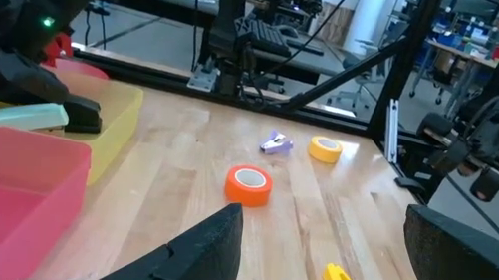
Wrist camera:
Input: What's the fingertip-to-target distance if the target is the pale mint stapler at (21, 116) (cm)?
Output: 40.1
